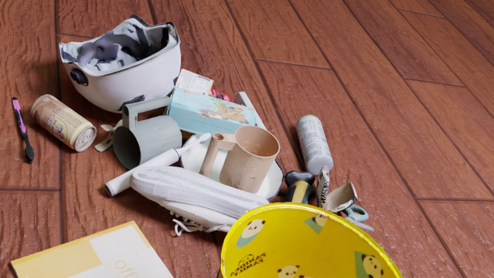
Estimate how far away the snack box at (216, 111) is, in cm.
106.7
